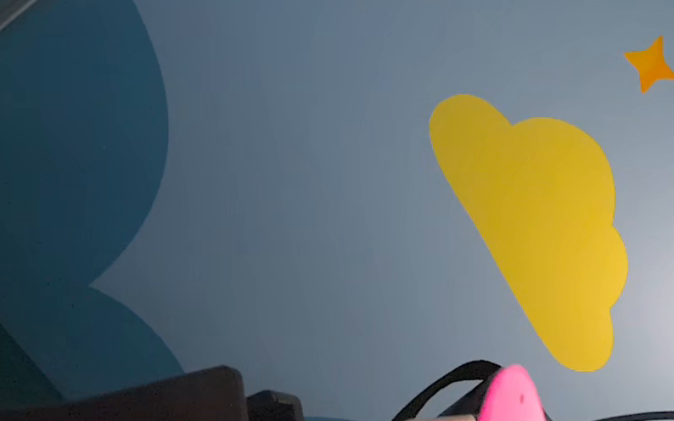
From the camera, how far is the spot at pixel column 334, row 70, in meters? Approx. 0.710 meters
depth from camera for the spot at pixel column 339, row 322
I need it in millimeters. Approx. 728 millimeters
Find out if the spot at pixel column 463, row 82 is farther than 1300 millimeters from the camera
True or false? False
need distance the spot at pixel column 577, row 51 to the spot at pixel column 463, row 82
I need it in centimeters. Approx. 13.5 centimeters
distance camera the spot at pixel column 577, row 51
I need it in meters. Approx. 0.643 meters
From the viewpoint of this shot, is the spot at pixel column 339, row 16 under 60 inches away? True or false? True
